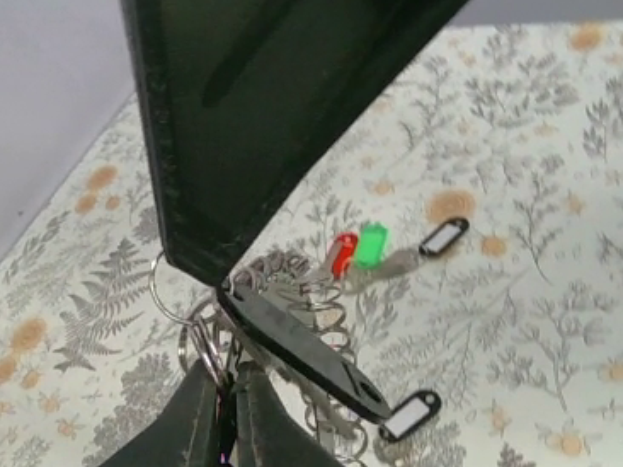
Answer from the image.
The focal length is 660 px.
Q1. Tell me the distance from the viewpoint to pixel (411,154).
A1. 24.4 inches.

Q2. Tell me the distance from the viewpoint to pixel (68,28).
A2. 31.0 inches.

Q3. Tell me the distance from the viewpoint to pixel (225,353).
A3. 5.6 inches.

Q4. Tell me the distance from the viewpoint to pixel (559,265).
A4. 19.6 inches.

Q5. Tell me the distance from the viewpoint to pixel (477,386).
A5. 17.8 inches.

Q6. Tell me the distance from the viewpoint to pixel (91,201).
A6. 28.7 inches.

Q7. Guess how far pixel (419,230) is from the lens.
A7. 22.0 inches.

